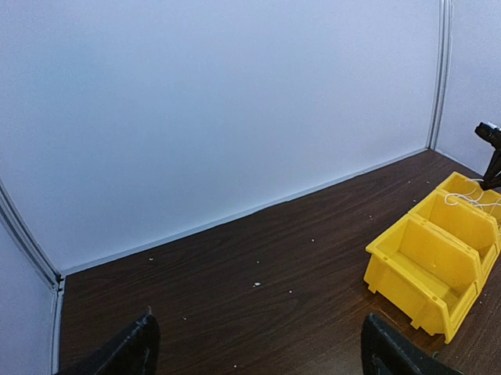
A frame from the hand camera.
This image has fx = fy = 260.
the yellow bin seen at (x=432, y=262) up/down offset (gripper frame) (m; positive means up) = -0.16
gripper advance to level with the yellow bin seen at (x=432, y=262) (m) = 0.22
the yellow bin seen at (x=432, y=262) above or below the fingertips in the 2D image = above
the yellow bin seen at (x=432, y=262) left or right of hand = right
